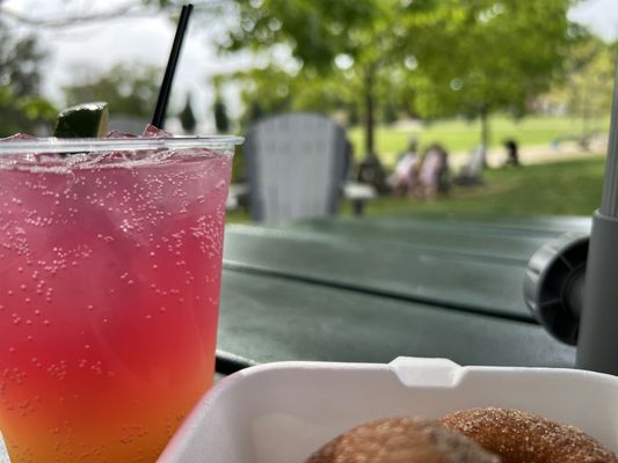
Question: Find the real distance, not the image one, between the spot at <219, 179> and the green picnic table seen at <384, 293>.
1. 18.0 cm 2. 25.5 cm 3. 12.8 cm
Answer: 2.

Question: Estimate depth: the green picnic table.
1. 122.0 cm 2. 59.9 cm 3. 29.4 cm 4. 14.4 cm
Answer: 1.

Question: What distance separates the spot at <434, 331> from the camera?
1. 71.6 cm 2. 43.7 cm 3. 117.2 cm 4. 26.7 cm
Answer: 3.

